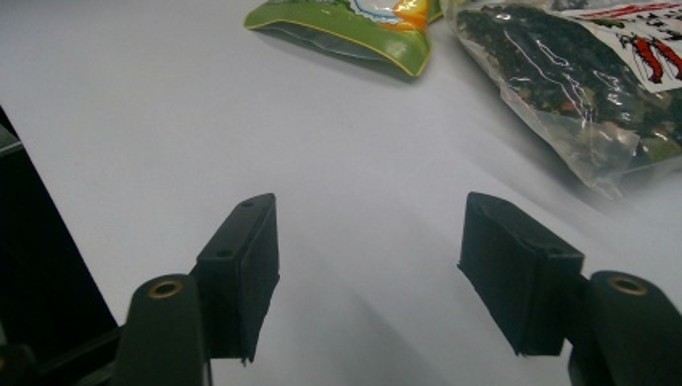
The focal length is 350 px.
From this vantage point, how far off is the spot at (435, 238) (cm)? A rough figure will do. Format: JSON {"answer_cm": 16}
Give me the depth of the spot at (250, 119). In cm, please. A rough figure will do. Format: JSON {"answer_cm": 20}
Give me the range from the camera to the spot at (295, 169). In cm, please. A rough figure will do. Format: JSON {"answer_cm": 18}
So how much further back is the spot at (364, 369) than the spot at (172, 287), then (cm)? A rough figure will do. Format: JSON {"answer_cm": 6}
